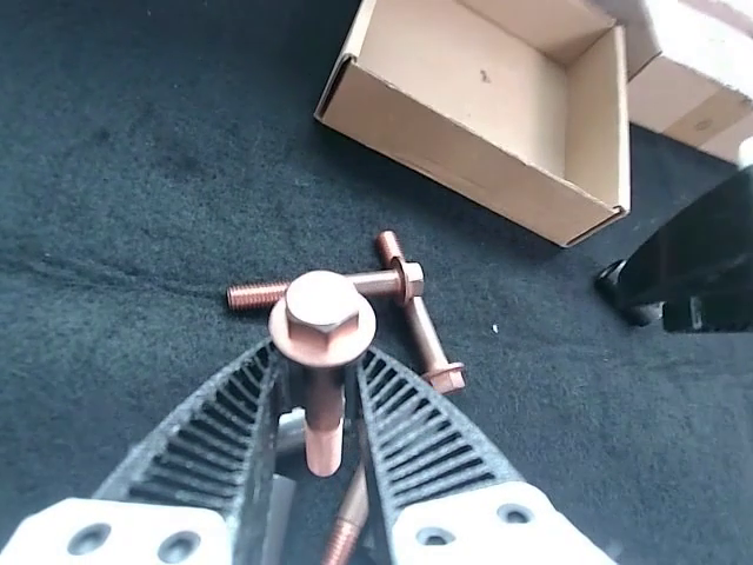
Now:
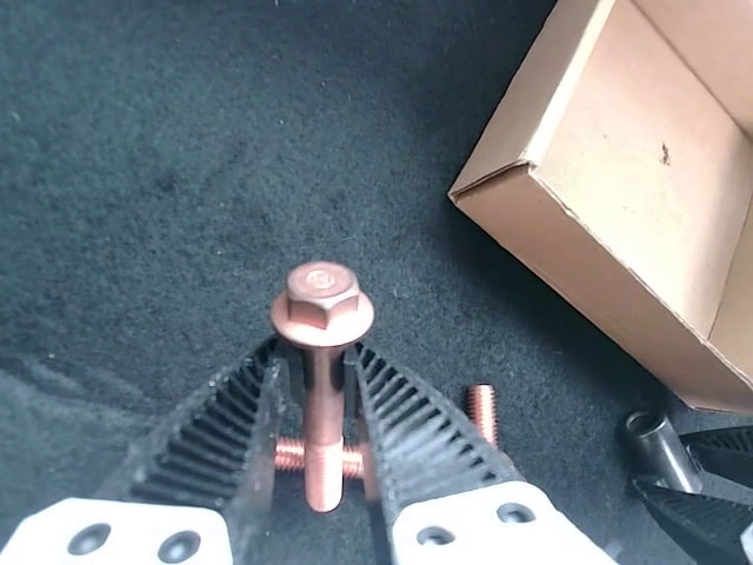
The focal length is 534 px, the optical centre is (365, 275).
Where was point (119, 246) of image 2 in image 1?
[78, 179]
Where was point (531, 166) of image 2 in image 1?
[352, 58]
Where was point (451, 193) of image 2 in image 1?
[316, 113]
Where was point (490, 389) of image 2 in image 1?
[392, 233]
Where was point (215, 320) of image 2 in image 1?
[164, 218]
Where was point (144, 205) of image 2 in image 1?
[89, 151]
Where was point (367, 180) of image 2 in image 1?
[252, 114]
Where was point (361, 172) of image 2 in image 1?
[246, 110]
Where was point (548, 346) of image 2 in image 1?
[430, 206]
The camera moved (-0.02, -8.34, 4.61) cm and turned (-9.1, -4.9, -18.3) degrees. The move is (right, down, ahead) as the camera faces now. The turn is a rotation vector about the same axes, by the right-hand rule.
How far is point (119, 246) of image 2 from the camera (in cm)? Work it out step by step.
In image 1: (78, 179)
Lens distortion: small
Without the rotation = (78, 179) rotated by (9.1, 4.9, 18.3) degrees = (178, 14)
Parallax in y = 14 − 246 = -232 px
Pixels from centre = 14 − 275 = -261 px
Depth = (focal length × move down − pixels from centre × move ahead) ÷ parallax = (534 × (-8.34) − (-261) × 4.61) ÷ (-232) = (-4453.56 − (-1203.21)) ÷ (-232) = -3250.35 ÷ (-232) = 14.0 cm
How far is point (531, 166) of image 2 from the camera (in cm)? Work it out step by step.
In image 1: (352, 58)
Lens distortion: small
Without the rotation = (352, 58) rotated by (9.1, 4.9, 18.3) degrees = (487, -34)
Parallax in y = -34 − 166 = -200 px
Pixels from centre = -34 − 275 = -309 px
Depth = (focal length × move down − pixels from centre × move ahead) ÷ parallax = (534 × (-8.34) − (-309) × 4.61) ÷ (-200) = (-4453.56 − (-1424.49)) ÷ (-200) = -3029.07 ÷ (-200) = 15.1 cm
